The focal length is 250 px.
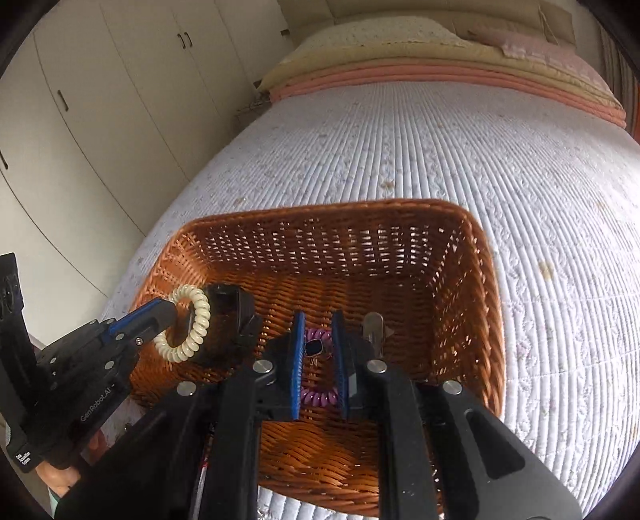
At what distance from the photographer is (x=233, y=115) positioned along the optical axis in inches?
55.92

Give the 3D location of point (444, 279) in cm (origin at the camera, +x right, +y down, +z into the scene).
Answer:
(9.0, 1.4, 16.0)

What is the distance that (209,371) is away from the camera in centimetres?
17.4

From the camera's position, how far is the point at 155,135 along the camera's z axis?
3.015 feet

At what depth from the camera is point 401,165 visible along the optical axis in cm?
31.2

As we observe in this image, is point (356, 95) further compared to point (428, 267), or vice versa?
point (356, 95)

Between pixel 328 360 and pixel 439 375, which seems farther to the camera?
pixel 328 360

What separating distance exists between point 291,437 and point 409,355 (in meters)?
0.10

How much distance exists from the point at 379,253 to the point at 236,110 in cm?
174.9

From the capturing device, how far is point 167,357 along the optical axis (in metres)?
0.14

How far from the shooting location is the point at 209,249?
250 mm

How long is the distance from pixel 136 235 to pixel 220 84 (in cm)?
112.0

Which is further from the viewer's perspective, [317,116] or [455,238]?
[317,116]

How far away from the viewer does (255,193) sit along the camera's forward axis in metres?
0.36

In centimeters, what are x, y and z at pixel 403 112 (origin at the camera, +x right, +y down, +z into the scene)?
(18.8, -33.0, 45.6)

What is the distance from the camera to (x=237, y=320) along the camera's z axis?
0.17m

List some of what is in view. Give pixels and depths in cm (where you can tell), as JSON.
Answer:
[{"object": "brown wicker basket", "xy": [480, 288], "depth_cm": 11.0}, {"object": "metal clip", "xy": [374, 324], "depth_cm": 15.4}, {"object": "purple spiral tie", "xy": [316, 396]}, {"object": "black-stone pendant", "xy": [314, 347], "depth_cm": 15.5}]

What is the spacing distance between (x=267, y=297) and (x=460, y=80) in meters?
0.94
